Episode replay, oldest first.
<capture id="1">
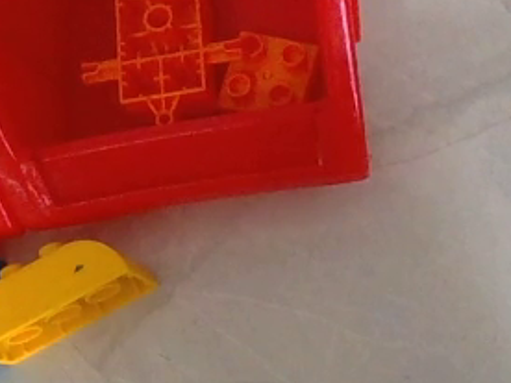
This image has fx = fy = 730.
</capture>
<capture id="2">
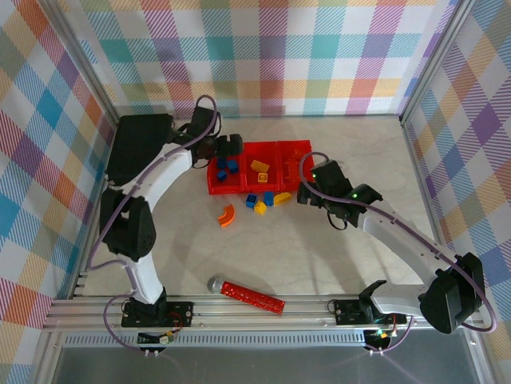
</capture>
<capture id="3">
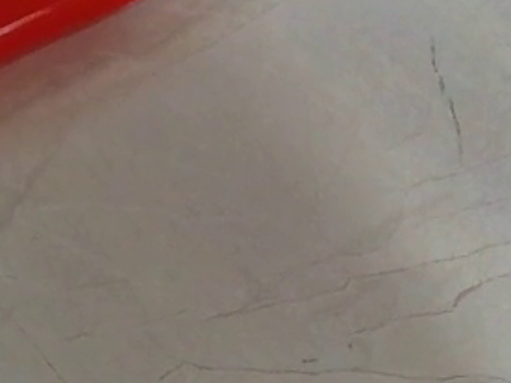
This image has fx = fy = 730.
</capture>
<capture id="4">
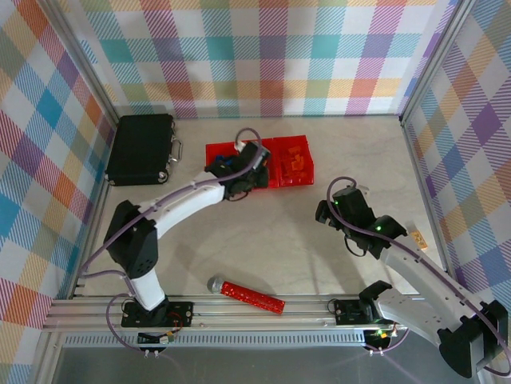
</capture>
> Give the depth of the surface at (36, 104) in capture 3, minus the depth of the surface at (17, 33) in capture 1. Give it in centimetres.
4.0 centimeters
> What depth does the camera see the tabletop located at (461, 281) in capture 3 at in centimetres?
22.3 centimeters
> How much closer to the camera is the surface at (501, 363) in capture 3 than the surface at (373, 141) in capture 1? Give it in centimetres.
5.9 centimeters
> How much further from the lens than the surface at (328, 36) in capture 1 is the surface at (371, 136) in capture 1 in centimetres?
5.9 centimeters
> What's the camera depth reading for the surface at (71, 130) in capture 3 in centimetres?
28.1 centimeters
